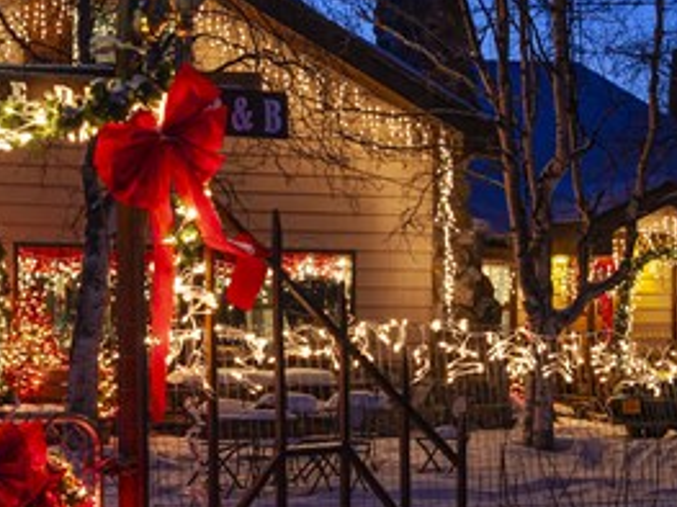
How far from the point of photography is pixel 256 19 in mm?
20148

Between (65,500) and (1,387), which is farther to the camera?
(1,387)

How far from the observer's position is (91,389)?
16157 millimetres

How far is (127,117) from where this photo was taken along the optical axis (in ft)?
22.1

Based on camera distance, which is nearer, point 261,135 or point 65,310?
point 261,135

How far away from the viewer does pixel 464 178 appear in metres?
21.6

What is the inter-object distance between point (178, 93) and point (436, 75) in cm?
1886

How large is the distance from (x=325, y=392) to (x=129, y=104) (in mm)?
10501

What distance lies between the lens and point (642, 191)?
18.6 metres

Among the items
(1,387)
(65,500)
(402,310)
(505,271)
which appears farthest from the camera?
(505,271)

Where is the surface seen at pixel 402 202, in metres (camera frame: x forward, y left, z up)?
(21.56, -0.89, 0.71)

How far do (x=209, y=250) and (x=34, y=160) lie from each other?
12.9 metres

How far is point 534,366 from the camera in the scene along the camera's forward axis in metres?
14.7

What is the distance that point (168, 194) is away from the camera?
6.57m

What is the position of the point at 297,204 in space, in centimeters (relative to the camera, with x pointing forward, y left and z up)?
(2103, 57, 67)

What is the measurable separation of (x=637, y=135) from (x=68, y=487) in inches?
951

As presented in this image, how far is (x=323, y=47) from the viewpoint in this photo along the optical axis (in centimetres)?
2051

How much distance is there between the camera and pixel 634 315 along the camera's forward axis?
29.0 meters

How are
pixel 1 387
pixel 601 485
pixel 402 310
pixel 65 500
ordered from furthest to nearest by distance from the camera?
pixel 402 310
pixel 1 387
pixel 601 485
pixel 65 500

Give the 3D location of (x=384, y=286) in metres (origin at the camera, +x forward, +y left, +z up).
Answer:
(21.45, -0.64, -0.47)

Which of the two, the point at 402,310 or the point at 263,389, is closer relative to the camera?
the point at 263,389

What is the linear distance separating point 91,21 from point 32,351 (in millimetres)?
4418

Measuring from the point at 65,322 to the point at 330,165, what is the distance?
164 inches
